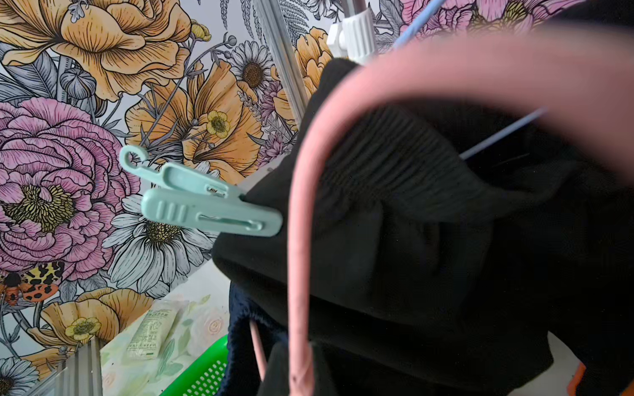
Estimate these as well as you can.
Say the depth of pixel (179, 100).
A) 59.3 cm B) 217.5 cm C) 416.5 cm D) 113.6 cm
A
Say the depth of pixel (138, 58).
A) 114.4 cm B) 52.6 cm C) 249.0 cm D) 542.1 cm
B
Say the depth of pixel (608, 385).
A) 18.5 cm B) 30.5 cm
B
